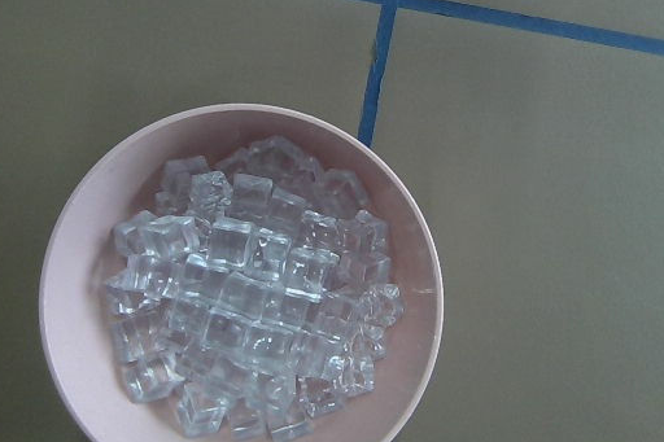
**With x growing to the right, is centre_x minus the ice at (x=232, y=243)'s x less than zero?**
No.

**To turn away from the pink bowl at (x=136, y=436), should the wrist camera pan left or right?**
Right.

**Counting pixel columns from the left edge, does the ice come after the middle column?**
No.

